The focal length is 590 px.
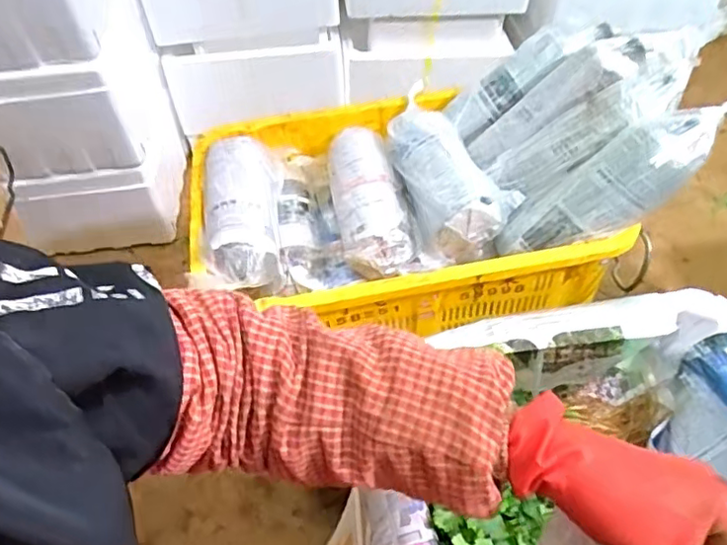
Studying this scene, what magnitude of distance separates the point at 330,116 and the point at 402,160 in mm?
192

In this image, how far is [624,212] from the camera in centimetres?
79.4

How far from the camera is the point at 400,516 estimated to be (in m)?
0.555

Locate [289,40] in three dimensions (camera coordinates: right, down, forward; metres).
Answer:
(-0.218, -0.687, 1.760)

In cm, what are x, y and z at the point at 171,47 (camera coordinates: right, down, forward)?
(-59.5, -69.6, 183.9)

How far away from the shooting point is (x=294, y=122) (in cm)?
107.8

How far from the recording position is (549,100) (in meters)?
0.924

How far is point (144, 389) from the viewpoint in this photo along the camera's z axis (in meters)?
0.268

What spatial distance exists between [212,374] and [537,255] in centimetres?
61.6

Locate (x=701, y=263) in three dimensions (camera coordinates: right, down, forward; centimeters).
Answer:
(96.7, -2.7, 168.6)

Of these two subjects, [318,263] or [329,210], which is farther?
[329,210]

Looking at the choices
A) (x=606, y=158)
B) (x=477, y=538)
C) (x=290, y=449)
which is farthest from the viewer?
(x=606, y=158)

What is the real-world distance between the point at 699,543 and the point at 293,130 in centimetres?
94.5

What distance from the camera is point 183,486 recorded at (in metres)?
1.393

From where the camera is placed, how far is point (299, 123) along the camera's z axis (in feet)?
3.546

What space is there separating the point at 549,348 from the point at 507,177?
0.337 metres

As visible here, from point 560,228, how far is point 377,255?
0.264 m

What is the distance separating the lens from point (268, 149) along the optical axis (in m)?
1.061

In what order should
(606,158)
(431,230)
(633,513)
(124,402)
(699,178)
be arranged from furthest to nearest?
(699,178), (431,230), (606,158), (633,513), (124,402)

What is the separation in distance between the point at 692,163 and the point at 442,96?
0.467 m

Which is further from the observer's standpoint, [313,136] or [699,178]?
[699,178]

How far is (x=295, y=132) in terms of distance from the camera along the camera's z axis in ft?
3.584
